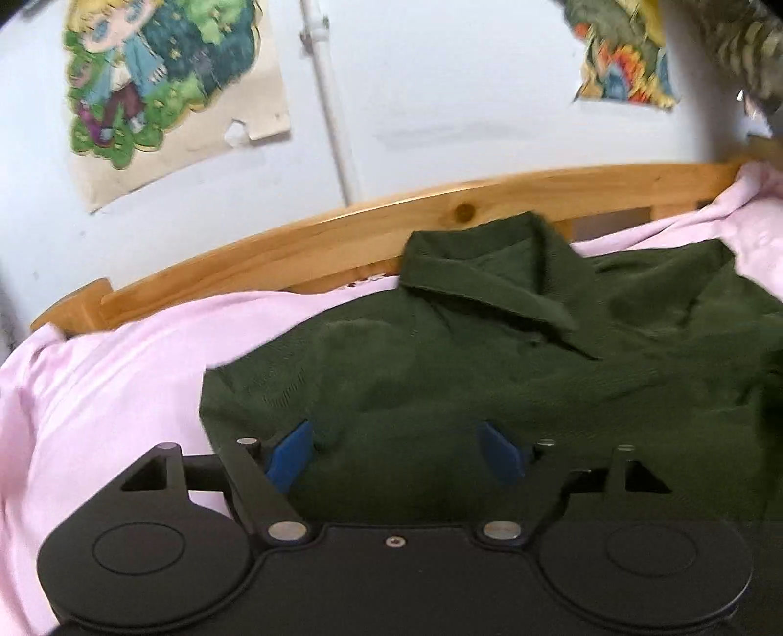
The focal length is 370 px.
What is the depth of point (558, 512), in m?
0.064
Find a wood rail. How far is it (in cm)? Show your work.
Location: (343, 240)
Edge pixels: (381, 202), (395, 271)
Size in pixels = √((395 − 381)² + (271 − 202)²) = 70 px
Physical size ≈ 6.7 cm
Depth = focal length × physical size ÷ size in pixels = 370 × 6.7 ÷ 70 = 35.4 cm
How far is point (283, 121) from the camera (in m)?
0.320
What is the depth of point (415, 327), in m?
0.295
